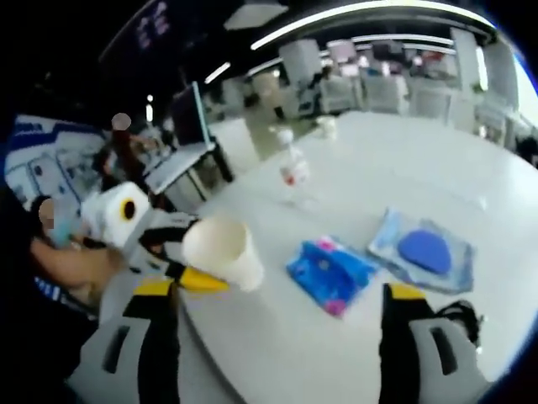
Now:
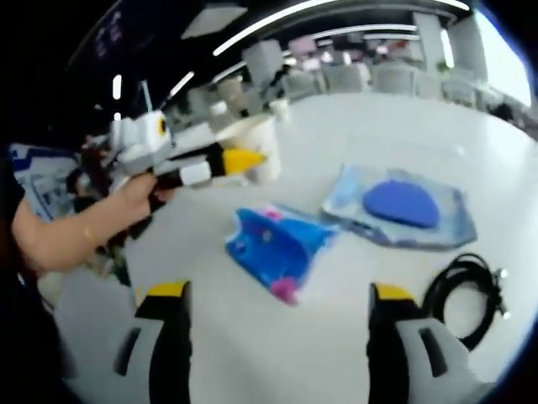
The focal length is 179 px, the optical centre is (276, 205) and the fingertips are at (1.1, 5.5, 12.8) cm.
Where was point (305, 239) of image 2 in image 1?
[353, 272]
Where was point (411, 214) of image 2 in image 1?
[431, 261]
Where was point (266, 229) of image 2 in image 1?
[323, 259]
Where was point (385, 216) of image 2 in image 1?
[412, 261]
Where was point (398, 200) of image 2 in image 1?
[424, 249]
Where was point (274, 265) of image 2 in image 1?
[327, 288]
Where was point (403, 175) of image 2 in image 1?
[432, 227]
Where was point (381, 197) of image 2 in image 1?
[412, 244]
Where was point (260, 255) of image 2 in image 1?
[316, 279]
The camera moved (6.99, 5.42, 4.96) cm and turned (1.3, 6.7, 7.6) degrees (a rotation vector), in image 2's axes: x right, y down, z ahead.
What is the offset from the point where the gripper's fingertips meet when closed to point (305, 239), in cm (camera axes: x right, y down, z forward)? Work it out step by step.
In image 1: (353, 272)
Lens distortion: too large to triangulate
Depth by eye ≈ 20.7 cm
Right of the camera ≈ 3.5 cm
Down from the camera ≈ 4.0 cm
From the fingertips = (right, down, depth) - fingertips = (3.5, 4.0, 20.7) - (1.1, 5.5, 12.8) = (2.4, -1.5, 7.9) cm
Between the fingers? no
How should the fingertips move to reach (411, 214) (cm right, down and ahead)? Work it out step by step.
In image 1: (431, 261)
Lens distortion: too large to triangulate
Depth by eye ≈ 17.4 cm
Right of the camera ≈ 16.6 cm
Down from the camera ≈ 1.1 cm
From the fingertips = (right, down, depth) - fingertips = (16.6, 1.1, 17.4) - (1.1, 5.5, 12.8) = (15.5, -4.4, 4.6) cm
Between the fingers? no
